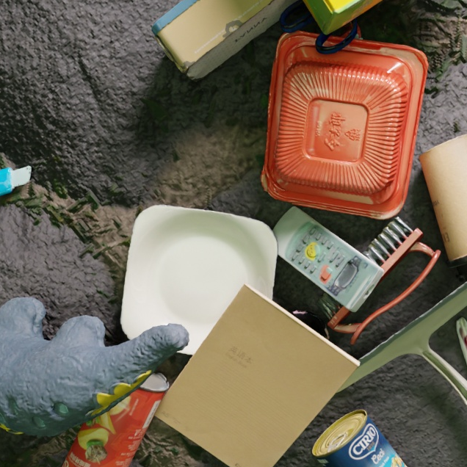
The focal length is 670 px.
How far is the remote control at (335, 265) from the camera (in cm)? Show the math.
Edges: (276, 223), (371, 292)
Actual span across the line of sight ~ 12.7 cm
Apparent span = sqrt((371 - 276)**2 + (292 - 223)**2) = 117 px
Distance from the camera = focal length * actual span / apparent span = 670 * 12.7 / 117 = 72.7 cm
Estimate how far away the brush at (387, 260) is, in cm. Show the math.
Edges: (419, 228), (336, 332)
Actual span across the line of sight ~ 14.6 cm
Apparent span = sqrt((419 - 336)**2 + (332 - 228)**2) = 133 px
Distance from the camera = focal length * actual span / apparent span = 670 * 14.6 / 133 = 73.5 cm
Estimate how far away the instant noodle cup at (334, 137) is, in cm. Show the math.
Edges: (356, 39), (328, 211)
Actual span across the line of sight ~ 18.2 cm
Apparent span = sqrt((356 - 328)**2 + (211 - 39)**2) = 174 px
Distance from the camera = focal length * actual span / apparent span = 670 * 18.2 / 174 = 70.1 cm
